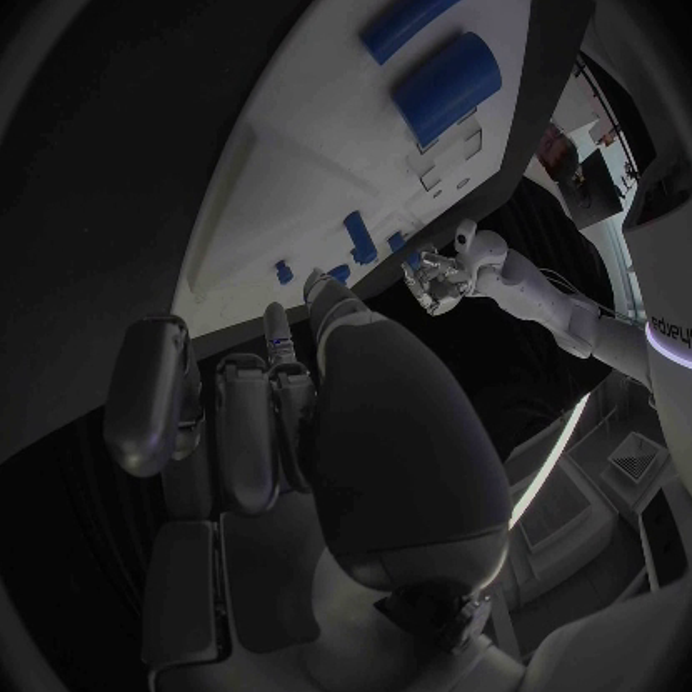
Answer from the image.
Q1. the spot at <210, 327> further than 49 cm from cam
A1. No.

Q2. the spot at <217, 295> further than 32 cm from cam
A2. No.

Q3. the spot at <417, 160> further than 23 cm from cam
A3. No.

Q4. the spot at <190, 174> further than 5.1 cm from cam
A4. Yes.

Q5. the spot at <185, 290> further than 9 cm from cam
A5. Yes.

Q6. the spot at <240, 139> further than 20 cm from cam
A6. No.

